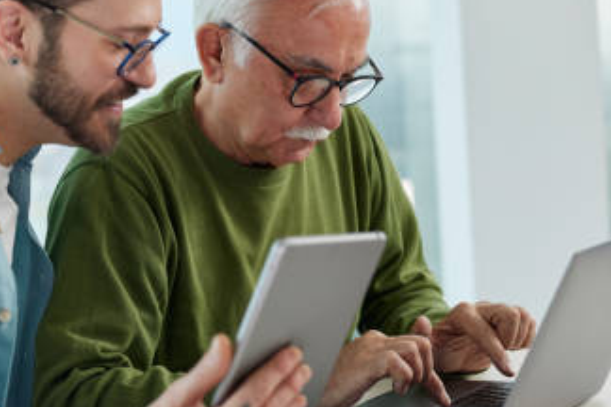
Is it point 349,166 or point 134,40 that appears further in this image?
point 349,166

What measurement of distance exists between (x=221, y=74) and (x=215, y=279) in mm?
325

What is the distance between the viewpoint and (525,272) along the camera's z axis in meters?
3.52

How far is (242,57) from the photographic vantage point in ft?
6.09

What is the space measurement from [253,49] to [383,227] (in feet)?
1.57

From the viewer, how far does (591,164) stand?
11.6ft

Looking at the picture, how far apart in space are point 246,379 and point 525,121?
2.50 metres

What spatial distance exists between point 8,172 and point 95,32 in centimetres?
26

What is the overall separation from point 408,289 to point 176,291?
18.5 inches

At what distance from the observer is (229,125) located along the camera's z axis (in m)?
1.89

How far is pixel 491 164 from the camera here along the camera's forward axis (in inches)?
137

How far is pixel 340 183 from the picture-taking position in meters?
2.14

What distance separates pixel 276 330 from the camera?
44.6 inches

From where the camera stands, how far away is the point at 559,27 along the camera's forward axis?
11.5ft

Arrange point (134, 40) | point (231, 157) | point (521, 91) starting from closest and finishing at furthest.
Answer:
point (134, 40)
point (231, 157)
point (521, 91)

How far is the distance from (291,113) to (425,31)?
2.13 meters

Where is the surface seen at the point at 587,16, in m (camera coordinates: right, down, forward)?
(0.82, -0.55, 3.50)

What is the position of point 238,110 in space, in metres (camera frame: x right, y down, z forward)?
(-0.10, -0.15, 1.86)

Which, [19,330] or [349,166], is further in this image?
[349,166]

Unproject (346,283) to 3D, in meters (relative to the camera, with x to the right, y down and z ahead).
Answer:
(0.04, 0.08, 1.25)

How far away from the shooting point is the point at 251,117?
1856 millimetres

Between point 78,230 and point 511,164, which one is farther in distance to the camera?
point 511,164

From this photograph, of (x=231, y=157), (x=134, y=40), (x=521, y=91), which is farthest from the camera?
(x=521, y=91)
